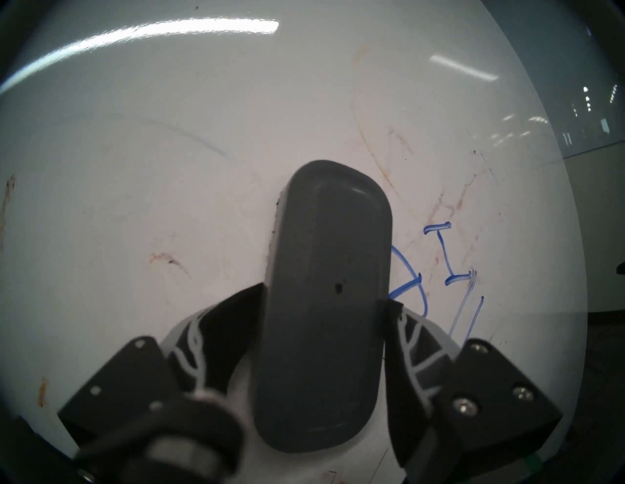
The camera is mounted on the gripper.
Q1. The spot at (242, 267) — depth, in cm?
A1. 10.3 cm

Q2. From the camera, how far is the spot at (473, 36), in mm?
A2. 267 mm

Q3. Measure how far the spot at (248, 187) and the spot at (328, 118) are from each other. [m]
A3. 0.064 m

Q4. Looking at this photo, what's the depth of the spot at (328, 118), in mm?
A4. 131 mm

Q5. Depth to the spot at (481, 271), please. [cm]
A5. 17.7 cm

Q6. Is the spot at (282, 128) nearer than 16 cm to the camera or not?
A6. Yep

